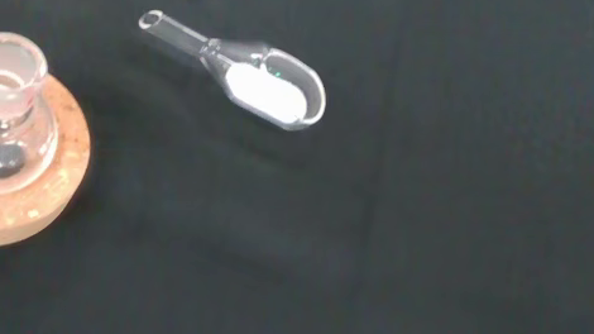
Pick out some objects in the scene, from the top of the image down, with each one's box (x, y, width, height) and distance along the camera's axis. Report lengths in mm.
- glass weighing funnel: [139, 10, 187, 120]; 413 mm
- white powder: [225, 63, 82, 61]; 414 mm

